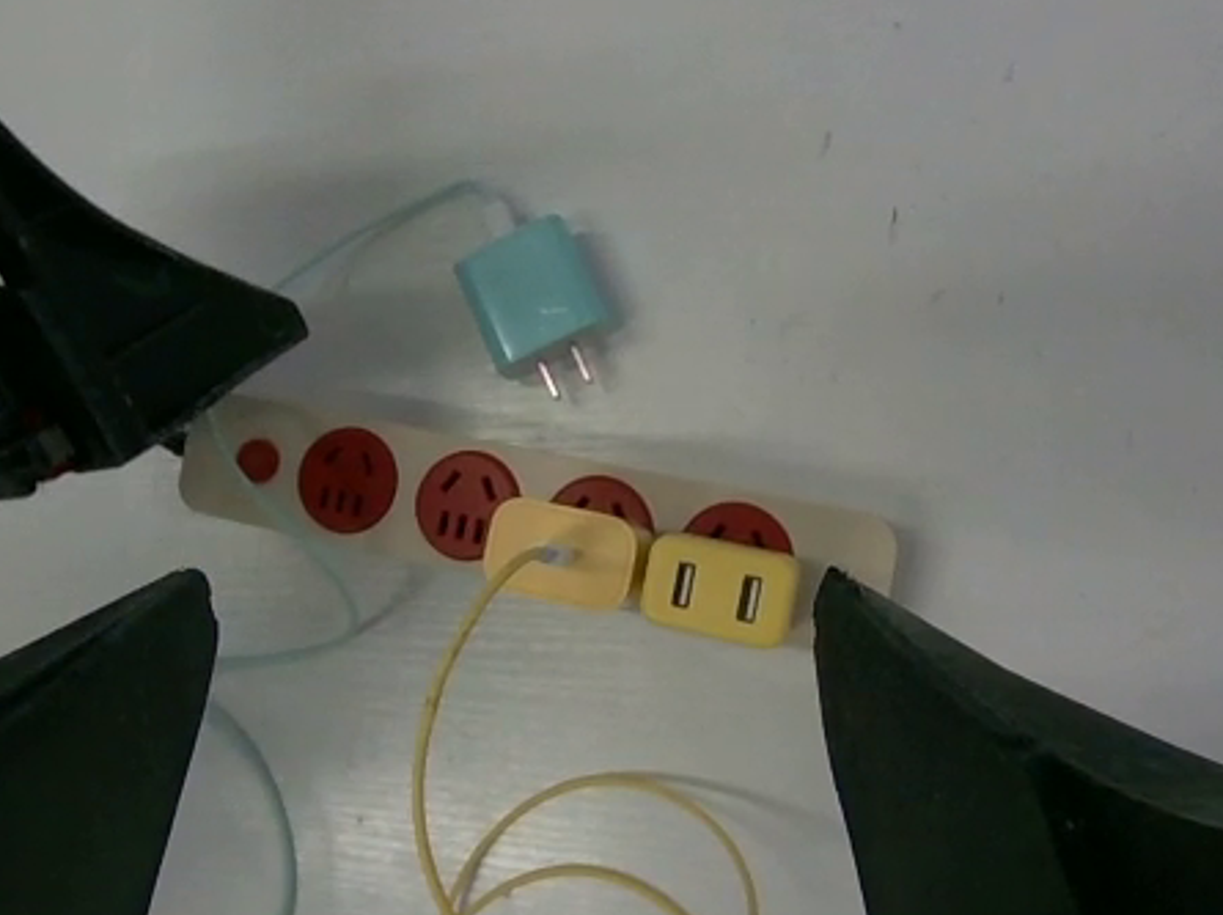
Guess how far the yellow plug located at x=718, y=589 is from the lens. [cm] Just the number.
29.3
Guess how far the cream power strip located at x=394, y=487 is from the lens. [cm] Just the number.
37.1
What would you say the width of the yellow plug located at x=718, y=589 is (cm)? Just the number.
2.5
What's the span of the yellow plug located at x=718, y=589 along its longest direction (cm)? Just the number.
4.0
